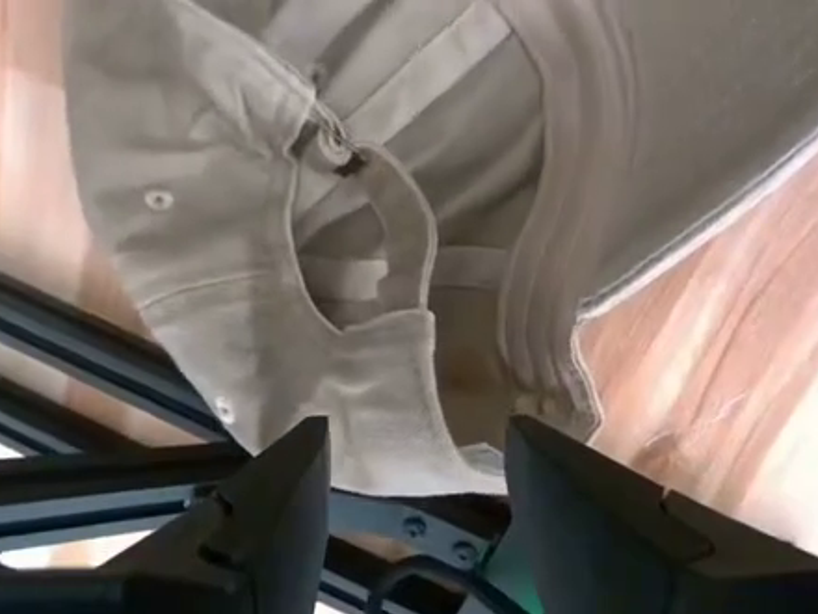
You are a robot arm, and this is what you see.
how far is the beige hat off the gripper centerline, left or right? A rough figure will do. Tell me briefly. Just about 0.01 m to the right.
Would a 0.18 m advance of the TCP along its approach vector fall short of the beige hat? No.
